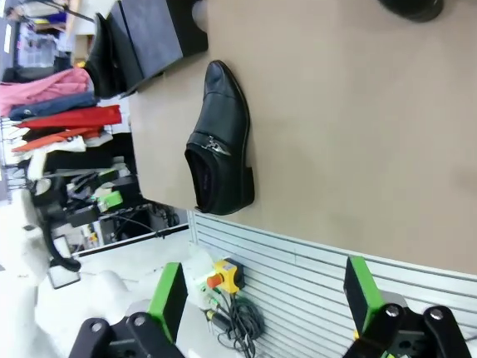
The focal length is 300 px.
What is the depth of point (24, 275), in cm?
43.1
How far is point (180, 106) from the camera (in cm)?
68.9
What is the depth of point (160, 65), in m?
0.60
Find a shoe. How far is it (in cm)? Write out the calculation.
Pixel: (223, 186)
Opposite edges: (213, 62), (222, 214)
Apparent size = sqrt((222 - 213)**2 + (214 - 62)**2) = 152 px
Physical size ~ 27.3 cm
Distance = focal length * physical size / apparent size = 300 * 27.3 / 152 = 53.9 cm
